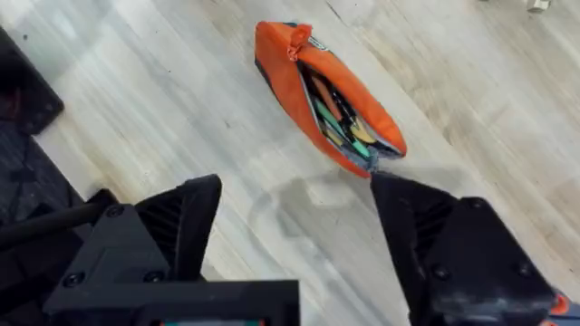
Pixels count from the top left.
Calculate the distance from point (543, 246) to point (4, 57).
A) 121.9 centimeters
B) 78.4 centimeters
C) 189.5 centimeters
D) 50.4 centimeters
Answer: B)
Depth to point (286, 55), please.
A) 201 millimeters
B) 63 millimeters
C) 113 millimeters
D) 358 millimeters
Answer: D)
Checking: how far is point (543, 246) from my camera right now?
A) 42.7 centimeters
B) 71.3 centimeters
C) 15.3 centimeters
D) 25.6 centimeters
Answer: A)
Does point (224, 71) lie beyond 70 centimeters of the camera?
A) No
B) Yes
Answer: A)
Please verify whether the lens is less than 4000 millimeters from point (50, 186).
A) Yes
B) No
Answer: A)
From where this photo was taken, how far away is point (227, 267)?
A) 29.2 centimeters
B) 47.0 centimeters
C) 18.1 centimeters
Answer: B)
